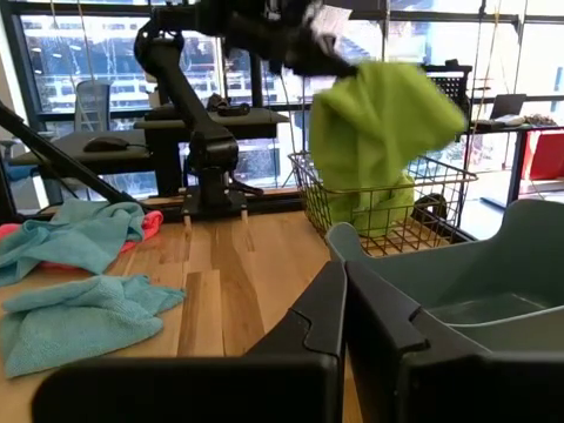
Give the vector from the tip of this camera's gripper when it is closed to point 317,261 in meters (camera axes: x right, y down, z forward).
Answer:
(0.034, 0.054, 0.448)

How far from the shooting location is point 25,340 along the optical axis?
14.93 inches

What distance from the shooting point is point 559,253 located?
38.2 centimetres

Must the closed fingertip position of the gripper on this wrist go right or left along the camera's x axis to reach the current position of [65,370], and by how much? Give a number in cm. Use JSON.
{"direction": "left", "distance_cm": 3.9}

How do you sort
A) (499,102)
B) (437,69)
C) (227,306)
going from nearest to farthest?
(227,306) → (437,69) → (499,102)

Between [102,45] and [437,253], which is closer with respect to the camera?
[437,253]

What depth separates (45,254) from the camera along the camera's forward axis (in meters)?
0.547

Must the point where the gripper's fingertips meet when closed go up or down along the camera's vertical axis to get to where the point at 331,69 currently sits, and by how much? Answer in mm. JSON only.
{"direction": "up", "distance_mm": 217}

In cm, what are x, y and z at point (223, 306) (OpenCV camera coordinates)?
(-6.8, 11.2, 45.7)

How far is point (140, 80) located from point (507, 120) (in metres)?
3.132

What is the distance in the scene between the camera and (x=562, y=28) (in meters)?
3.706

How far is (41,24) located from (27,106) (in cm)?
70.8

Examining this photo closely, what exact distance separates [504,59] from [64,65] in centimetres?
422.3

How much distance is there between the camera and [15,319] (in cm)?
42.2

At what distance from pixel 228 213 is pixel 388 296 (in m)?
0.680

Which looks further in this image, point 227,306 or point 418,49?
point 418,49

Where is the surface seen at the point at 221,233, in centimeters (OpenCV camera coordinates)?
(-10.5, 3.8, 68.2)

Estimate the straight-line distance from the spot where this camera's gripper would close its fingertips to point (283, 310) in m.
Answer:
0.347

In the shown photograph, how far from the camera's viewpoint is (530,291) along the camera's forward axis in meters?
0.411

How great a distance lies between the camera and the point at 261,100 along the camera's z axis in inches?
65.19

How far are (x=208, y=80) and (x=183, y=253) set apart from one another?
3133mm

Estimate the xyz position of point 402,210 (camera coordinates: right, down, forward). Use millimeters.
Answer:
(185, -1, 571)

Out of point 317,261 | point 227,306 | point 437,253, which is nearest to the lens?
point 437,253

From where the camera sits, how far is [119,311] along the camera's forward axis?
1.346 ft

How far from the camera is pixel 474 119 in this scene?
253.0 centimetres

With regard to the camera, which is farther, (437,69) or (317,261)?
(437,69)

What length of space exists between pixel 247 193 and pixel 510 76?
4.066 m
